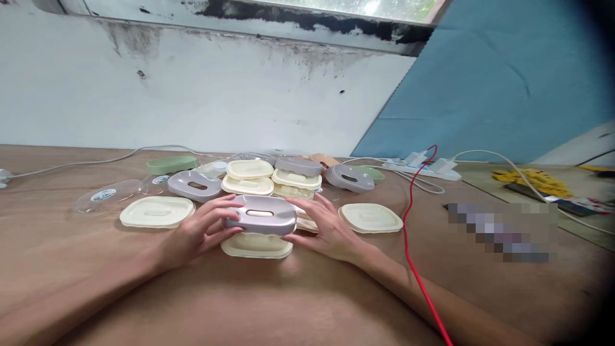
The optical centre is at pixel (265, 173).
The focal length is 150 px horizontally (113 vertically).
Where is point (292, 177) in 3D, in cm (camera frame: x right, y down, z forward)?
(7.4, 1.5, 42.1)

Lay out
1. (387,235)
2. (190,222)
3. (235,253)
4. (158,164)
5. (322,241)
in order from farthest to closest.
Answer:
1. (158,164)
2. (387,235)
3. (235,253)
4. (322,241)
5. (190,222)

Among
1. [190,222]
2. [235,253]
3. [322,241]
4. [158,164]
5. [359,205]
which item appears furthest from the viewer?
[158,164]

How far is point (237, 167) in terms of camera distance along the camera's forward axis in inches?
16.69

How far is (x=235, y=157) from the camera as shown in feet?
1.643

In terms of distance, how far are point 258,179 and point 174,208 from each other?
218 millimetres

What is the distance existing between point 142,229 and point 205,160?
292mm

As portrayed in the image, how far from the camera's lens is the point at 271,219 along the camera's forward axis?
26.8 cm

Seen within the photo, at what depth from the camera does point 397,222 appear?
35.5 centimetres

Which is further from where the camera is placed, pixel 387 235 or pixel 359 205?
pixel 359 205

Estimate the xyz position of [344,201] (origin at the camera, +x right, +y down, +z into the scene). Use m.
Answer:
(0.212, 0.099, 0.408)

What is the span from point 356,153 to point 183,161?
66.3 centimetres

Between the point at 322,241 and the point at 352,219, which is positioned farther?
the point at 352,219

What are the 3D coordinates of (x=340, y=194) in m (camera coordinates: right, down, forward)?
(0.214, 0.077, 0.432)

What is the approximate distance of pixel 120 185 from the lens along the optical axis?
1.257 feet

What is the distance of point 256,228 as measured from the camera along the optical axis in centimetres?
24.9

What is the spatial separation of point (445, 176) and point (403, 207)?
1.109ft

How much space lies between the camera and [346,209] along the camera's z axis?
14.52 inches

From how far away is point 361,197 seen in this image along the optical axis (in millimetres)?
428

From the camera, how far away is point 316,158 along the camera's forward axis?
516mm

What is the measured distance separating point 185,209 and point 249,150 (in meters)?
0.356

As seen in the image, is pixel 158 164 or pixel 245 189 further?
pixel 158 164

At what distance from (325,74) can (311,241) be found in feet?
1.808
